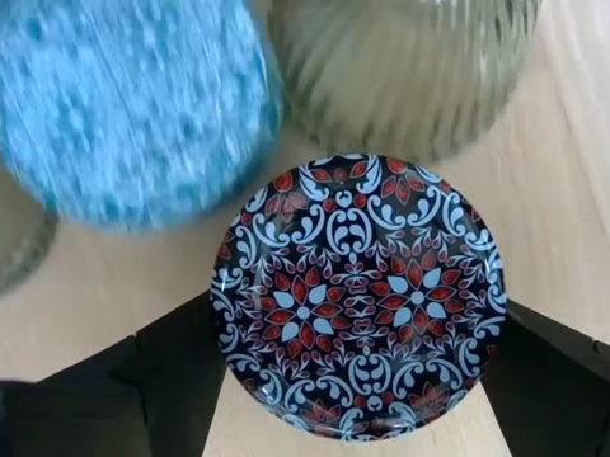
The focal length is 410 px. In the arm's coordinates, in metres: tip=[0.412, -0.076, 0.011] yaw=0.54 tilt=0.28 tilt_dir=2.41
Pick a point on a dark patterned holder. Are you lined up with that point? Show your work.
Dark patterned holder: at (360, 296)
Spot straight below the gripper: (348, 304)
Offset right in the image ≈ 0.002 m
Offset up in the image ≈ 0.008 m
Image right, in the arm's axes = (cos(yaw), sin(yaw)) = (cos(0.54), sin(0.54)) = (0.858, 0.514)
Image up, in the arm's axes = (-sin(yaw), cos(yaw)) = (-0.514, 0.858)
Move = offset right × image right + offset up × image up = 0.002 × (0.858, 0.514) + 0.008 × (-0.514, 0.858) = (-0.002, 0.008) m
Target = tip + move = (0.412, -0.076) + (-0.002, 0.008) = (0.410, -0.068) m
Length of the move = √((-0.002)² + 0.008²) = 0.008 m
Lined up (within 0.02 m)? 0.008 < 0.02, so yes
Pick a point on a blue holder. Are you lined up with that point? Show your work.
Blue holder: at (123, 108)
Spot straight below the gripper: (348, 304)
Offset right in the image ≈ -0.048 m
Offset up in the image ≈ 0.047 m
Image right, in the arm's axes = (cos(yaw), sin(yaw)) = (cos(0.54), sin(0.54)) = (0.858, 0.514)
Image up, in the arm's axes = (-sin(yaw), cos(yaw)) = (-0.514, 0.858)
Move = offset right × image right + offset up × image up = -0.048 × (0.858, 0.514) + 0.047 × (-0.514, 0.858) = (-0.065, 0.016) m
Target = tip + move = (0.412, -0.076) + (-0.065, 0.016) = (0.347, -0.060) m
Length of the move = √((-0.065)² + 0.016²) = 0.067 m
Lined up (within 0.02 m)? 0.067 ≥ 0.02, so no
